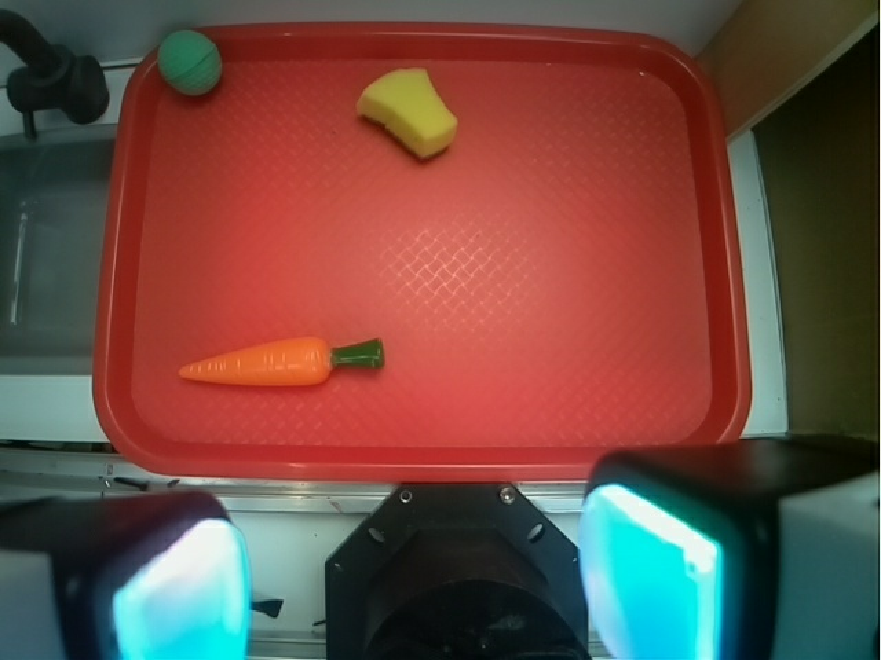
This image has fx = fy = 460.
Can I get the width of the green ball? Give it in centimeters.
4.3 centimetres.
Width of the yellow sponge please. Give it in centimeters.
3.9 centimetres.
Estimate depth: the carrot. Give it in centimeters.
25.8 centimetres.
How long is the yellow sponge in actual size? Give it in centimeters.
6.2 centimetres.
